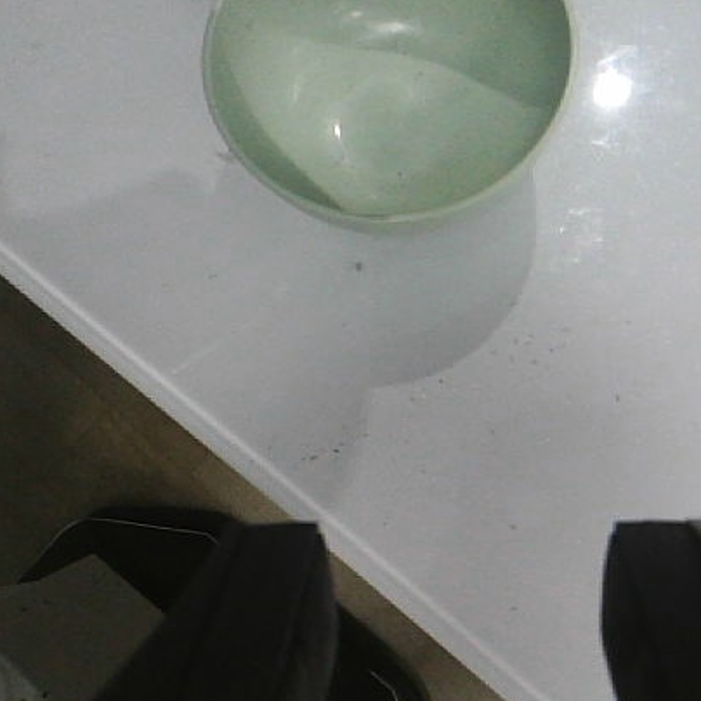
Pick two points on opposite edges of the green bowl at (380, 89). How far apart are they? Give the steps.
True span ≈ 12.8 cm
Opposite edges: (207, 91), (564, 91)
Span in pixels = 564 − 207 = 357 px
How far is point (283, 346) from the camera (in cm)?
34.7
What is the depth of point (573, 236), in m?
0.358
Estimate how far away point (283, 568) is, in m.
0.099
